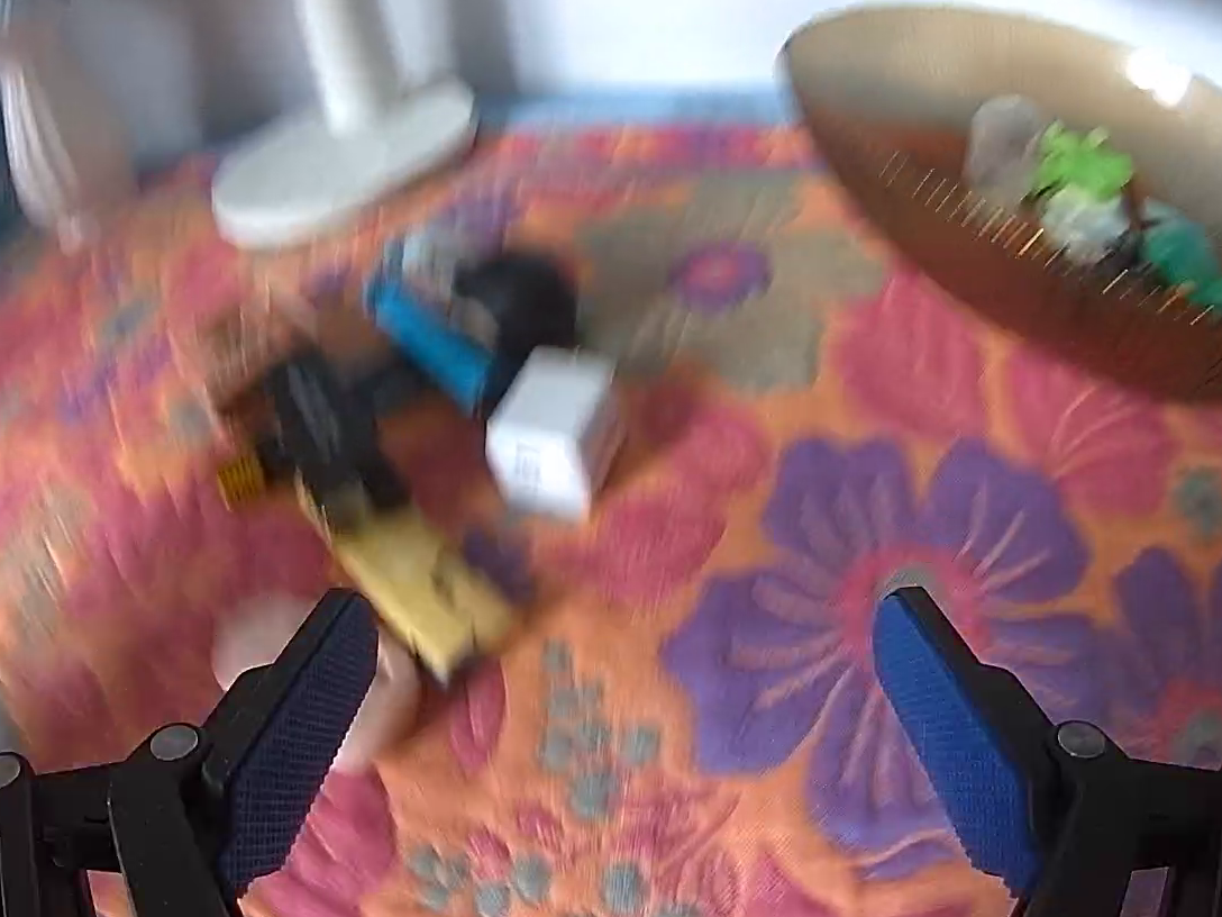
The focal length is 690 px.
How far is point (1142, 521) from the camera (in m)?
0.15
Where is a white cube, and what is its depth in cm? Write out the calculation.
Location: (549, 438)
Opposite edges: (497, 405), (615, 454)
Span in the image = √((615 − 497)² + (454 − 405)²) = 128 px
True span ≈ 3.3 cm
Depth = focal length × true span ÷ span in the image = 690 × 3.3 ÷ 128 = 17.8 cm
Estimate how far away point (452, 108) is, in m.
0.35
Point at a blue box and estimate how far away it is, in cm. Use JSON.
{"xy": [431, 330], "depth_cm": 20.5}
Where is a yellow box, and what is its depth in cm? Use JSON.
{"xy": [421, 590], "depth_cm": 15.3}
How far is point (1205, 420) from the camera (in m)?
0.17
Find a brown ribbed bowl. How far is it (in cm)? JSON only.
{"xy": [921, 102], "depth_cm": 29.5}
